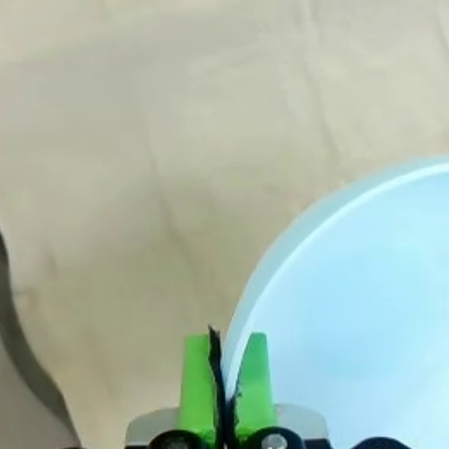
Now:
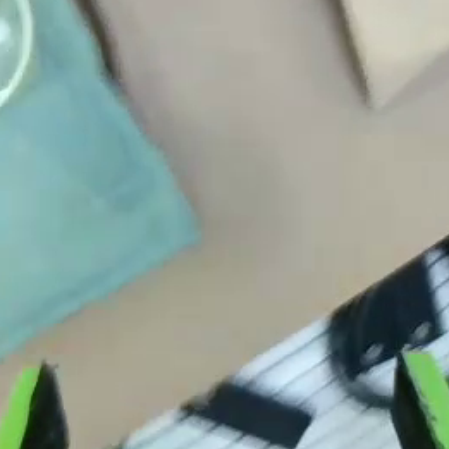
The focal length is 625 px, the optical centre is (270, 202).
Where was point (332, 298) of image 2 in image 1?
out of view
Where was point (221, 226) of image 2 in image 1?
out of view
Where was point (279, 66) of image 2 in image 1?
out of view
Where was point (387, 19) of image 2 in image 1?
out of view
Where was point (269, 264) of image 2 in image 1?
out of view
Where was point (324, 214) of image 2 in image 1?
out of view
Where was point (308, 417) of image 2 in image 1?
out of view
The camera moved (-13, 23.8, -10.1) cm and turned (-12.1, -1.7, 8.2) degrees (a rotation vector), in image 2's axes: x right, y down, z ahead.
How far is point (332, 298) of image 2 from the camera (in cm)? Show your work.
Same point in image 1: out of view, so can't triangulate
Estimated depth ≈ 51.9 cm
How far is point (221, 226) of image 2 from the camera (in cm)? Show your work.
Same point in image 1: out of view, so can't triangulate
Estimated depth ≈ 48.5 cm
